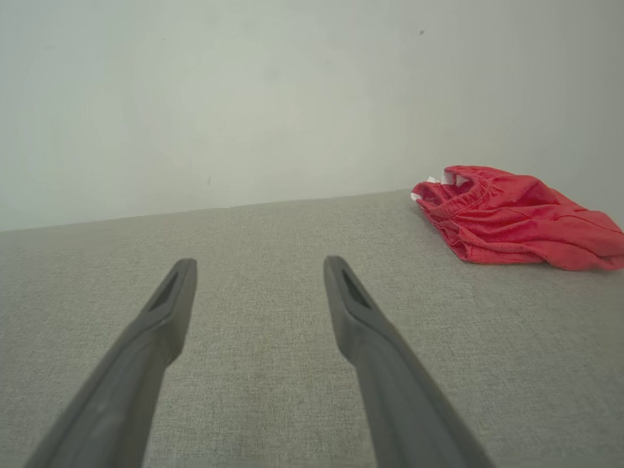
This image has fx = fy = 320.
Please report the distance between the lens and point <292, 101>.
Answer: 575 mm
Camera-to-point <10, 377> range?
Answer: 196 mm
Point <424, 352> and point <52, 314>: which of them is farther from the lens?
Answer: point <52, 314>
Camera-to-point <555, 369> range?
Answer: 206 mm
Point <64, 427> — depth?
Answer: 48 mm
